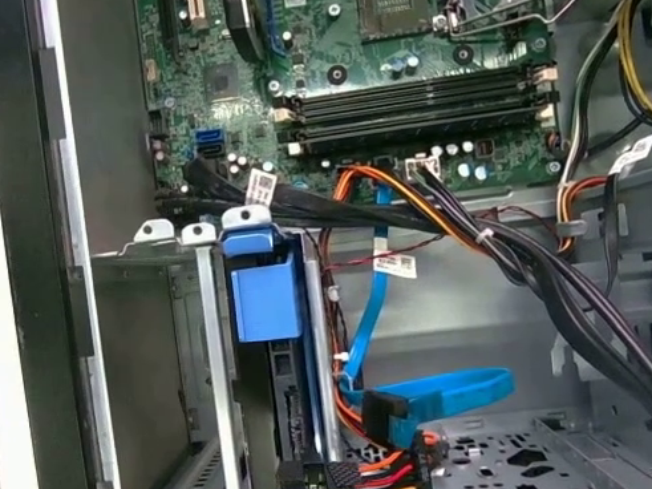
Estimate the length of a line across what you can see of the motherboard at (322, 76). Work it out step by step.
True size: about 24.4 cm
Edges: (144, 76), (557, 76)
Size in pixels = 557 - 144 = 413 px
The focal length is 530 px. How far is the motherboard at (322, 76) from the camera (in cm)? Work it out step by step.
Distance = focal length * true size / size in pixels = 530 * 24.4 / 413 = 31.3 cm
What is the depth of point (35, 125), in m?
0.177
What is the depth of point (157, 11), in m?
0.330
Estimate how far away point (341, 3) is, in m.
0.320
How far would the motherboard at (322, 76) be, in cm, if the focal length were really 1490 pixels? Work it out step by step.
Distance = focal length * true size / size in pixels = 1490 * 24.4 / 413 = 88.0 cm
